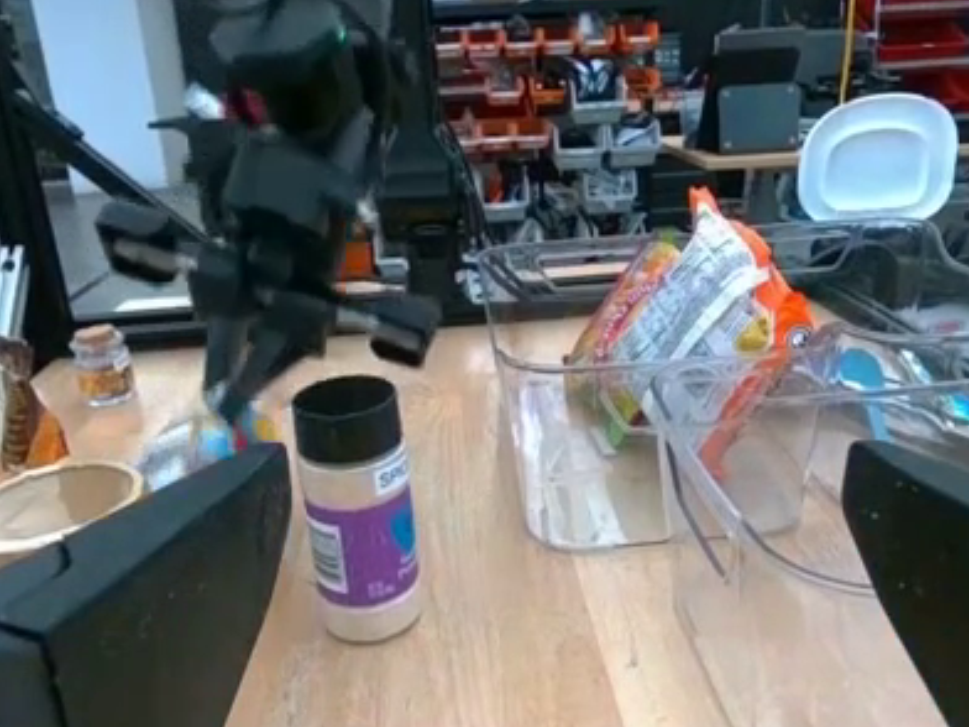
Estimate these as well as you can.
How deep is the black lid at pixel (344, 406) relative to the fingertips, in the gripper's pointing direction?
21.0 centimetres.
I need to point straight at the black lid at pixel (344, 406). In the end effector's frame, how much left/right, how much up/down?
Left: 7.2 centimetres, down: 8.8 centimetres.
